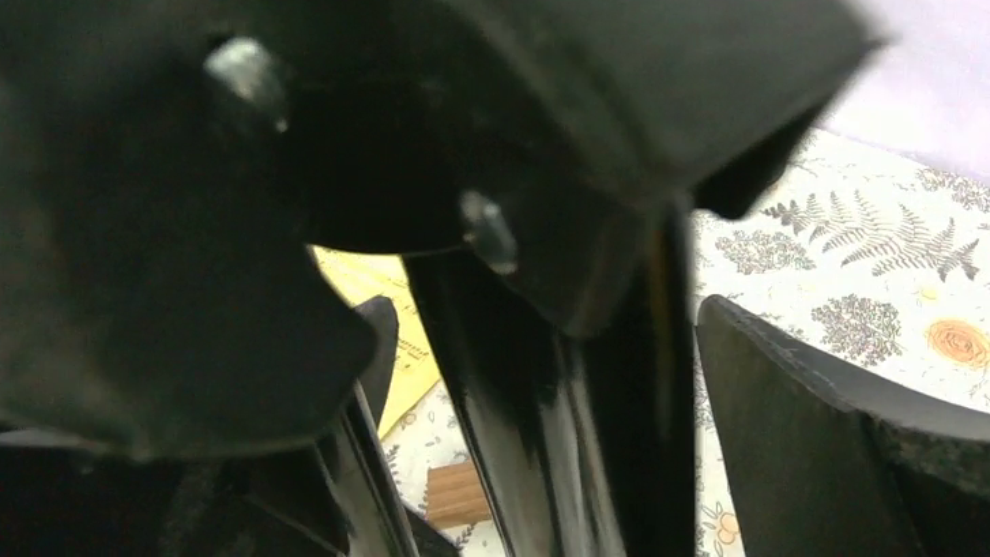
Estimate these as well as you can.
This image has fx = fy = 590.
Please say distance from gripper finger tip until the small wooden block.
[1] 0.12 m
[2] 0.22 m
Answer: [2] 0.22 m
